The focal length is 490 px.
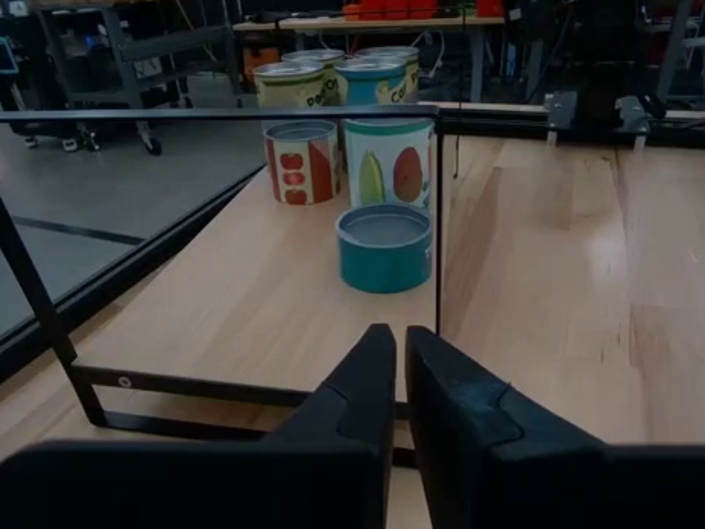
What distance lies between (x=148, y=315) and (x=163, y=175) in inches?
121.96

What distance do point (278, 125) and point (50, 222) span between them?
2.718 m

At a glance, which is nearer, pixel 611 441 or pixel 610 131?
pixel 611 441

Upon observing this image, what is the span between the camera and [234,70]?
416.7 centimetres

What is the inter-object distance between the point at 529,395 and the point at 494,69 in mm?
3497

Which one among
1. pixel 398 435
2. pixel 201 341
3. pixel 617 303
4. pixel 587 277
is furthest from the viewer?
pixel 587 277

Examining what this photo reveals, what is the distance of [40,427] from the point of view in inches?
11.74

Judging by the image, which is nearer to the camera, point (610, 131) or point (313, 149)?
point (313, 149)

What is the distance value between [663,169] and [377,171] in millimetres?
412

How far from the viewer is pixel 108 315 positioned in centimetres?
38.1

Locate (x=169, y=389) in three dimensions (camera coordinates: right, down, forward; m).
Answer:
(-0.097, 0.066, 0.261)

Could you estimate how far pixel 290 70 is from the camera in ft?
1.459

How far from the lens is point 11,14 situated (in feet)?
11.195

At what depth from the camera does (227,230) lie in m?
0.404

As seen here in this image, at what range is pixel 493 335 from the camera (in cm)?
33.9

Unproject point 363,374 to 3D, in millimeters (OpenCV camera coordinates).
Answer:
(2, 18, 79)

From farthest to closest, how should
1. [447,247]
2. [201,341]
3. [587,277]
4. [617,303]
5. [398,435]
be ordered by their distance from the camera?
1. [447,247]
2. [587,277]
3. [617,303]
4. [201,341]
5. [398,435]

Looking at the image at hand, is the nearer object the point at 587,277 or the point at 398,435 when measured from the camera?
the point at 398,435

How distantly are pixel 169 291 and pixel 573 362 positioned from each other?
0.882 feet

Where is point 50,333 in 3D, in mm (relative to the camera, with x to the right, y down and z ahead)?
(-159, 37, 261)

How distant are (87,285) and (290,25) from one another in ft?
11.923

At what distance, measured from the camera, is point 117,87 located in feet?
12.778

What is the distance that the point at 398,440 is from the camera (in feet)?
0.832
